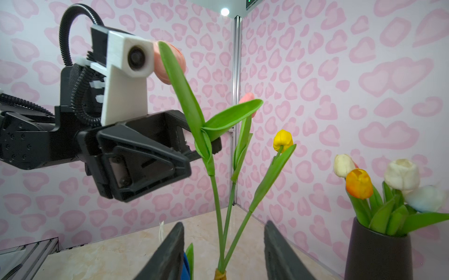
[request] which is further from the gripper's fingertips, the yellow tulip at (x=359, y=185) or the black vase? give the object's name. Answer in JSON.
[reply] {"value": "black vase"}
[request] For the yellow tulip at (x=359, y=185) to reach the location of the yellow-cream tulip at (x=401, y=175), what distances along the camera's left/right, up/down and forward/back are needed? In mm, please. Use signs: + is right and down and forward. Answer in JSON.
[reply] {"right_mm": 48, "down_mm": -17, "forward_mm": -14}
